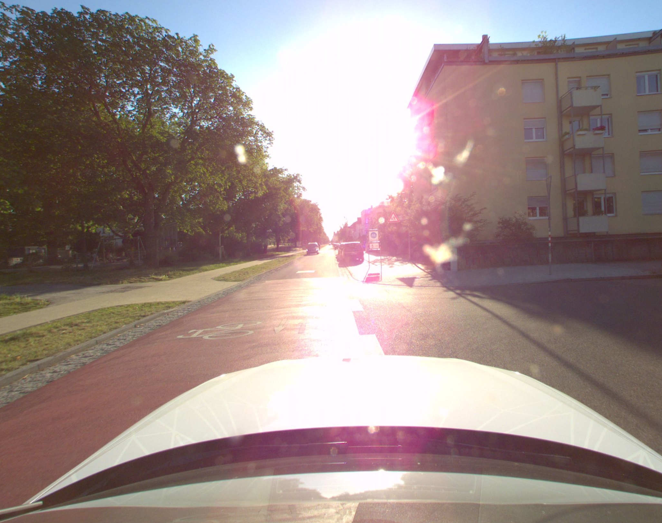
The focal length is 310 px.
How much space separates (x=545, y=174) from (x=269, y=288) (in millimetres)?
20421

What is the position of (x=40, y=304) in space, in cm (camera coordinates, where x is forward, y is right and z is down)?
(1003, -825, 118)

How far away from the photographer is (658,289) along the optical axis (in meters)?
7.22

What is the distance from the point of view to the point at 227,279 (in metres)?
15.7

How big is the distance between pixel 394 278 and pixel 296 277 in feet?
17.1

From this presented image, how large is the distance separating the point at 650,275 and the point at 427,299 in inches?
324

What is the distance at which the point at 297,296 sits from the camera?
9.24 meters

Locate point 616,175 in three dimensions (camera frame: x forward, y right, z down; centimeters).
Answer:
(1923, 1978, -579)

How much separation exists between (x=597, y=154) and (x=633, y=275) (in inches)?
607

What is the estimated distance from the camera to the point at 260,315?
6977 millimetres

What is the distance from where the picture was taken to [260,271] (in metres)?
20.3

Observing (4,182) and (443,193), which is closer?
(4,182)

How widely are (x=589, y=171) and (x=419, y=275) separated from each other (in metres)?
17.1

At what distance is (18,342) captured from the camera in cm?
608

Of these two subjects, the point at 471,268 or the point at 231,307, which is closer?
the point at 231,307

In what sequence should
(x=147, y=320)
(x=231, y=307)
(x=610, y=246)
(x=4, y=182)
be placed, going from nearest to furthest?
(x=147, y=320) < (x=231, y=307) < (x=4, y=182) < (x=610, y=246)

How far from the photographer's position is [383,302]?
299 inches

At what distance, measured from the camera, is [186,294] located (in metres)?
11.3

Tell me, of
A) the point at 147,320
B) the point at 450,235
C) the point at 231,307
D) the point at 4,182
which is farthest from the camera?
the point at 450,235

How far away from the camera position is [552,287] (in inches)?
337

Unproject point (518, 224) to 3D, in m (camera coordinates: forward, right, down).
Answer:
(18.31, 11.75, -2.25)

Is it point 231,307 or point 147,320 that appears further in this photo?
point 231,307

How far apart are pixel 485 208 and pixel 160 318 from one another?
65.9ft
